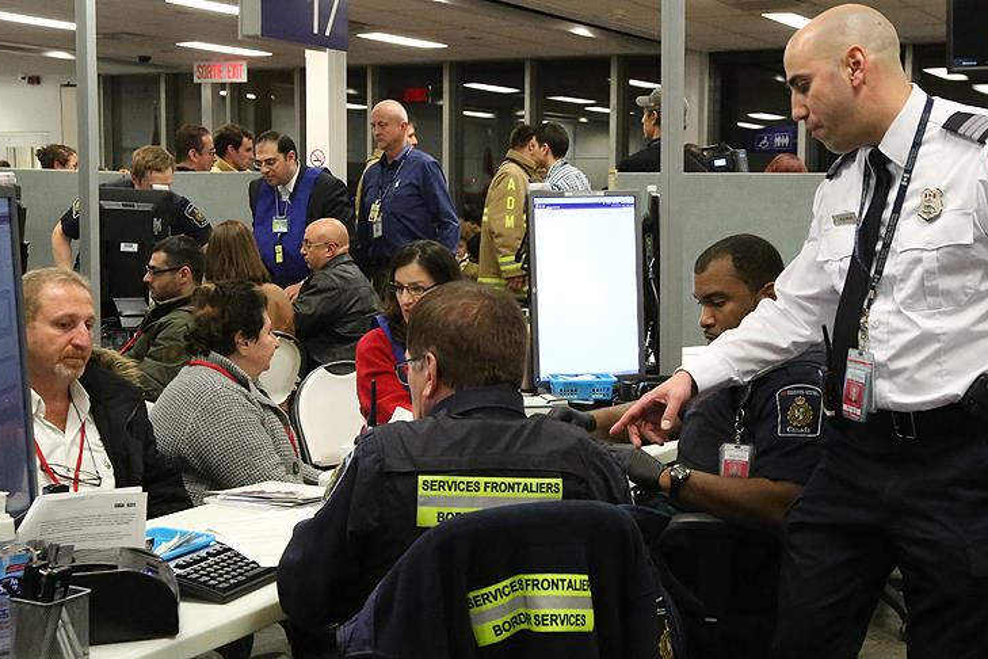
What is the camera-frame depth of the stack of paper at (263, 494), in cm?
273.6
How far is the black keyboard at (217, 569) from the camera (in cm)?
207.0
